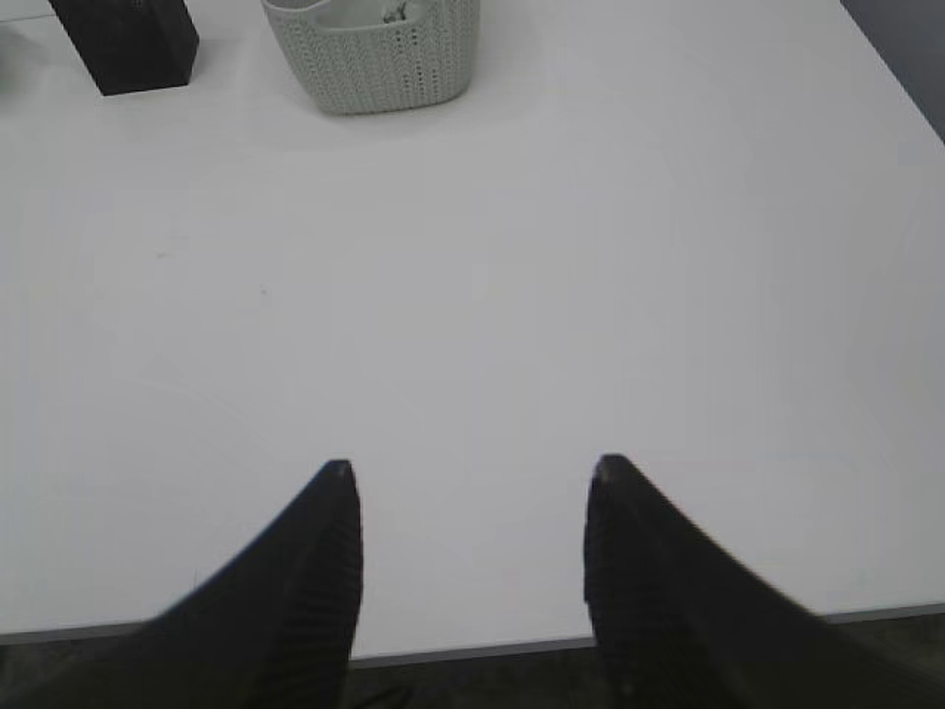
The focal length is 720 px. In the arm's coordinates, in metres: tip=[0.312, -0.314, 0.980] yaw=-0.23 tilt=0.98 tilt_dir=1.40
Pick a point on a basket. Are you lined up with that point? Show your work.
Basket: pixel (365, 55)
Going straight down, the gripper lands at: (507, 659)
Offset right in the picture ≈ -0.080 m
Offset up in the picture ≈ 0.379 m
Picture right, in the arm's axes = (cos(yaw), sin(yaw)) = (cos(-0.23), sin(-0.23)) = (0.974, -0.228)
Picture up, in the arm's axes = (-sin(yaw), cos(yaw)) = (0.228, 0.974)
Move = offset right * picture right + offset up * picture up = -0.080 * (0.974, -0.228) + 0.379 * (0.228, 0.974) = (0.008, 0.387) m
New position = tip + move = (0.312, -0.314) + (0.008, 0.387) = (0.320, 0.073) m
Length of the move = sqrt(0.008^2 + 0.387^2) = 0.387 m
Lined up (within 0.02 m)? 0.387 >= 0.02, so no
